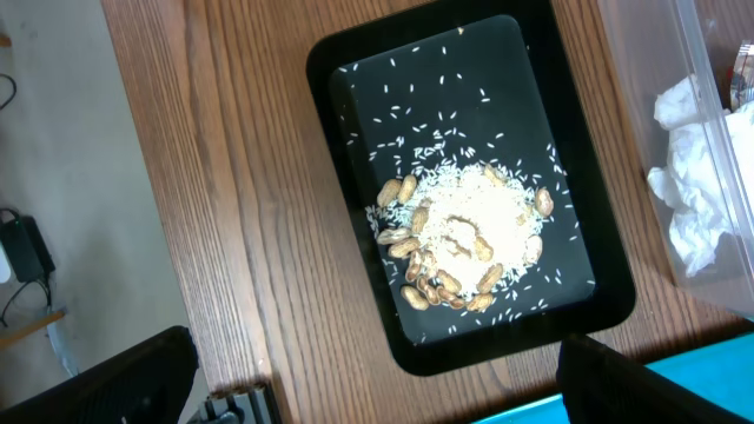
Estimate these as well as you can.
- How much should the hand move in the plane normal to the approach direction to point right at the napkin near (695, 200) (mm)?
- Right by 228 mm / down by 39 mm.
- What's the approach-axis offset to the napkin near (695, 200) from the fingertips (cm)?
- About 17.7 cm.
